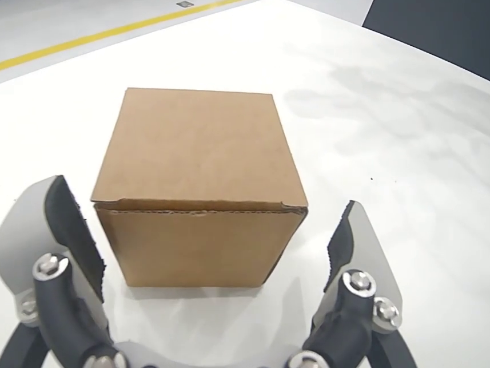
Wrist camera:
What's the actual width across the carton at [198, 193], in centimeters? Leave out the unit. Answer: 7.8
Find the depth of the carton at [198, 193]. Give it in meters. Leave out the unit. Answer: 0.100
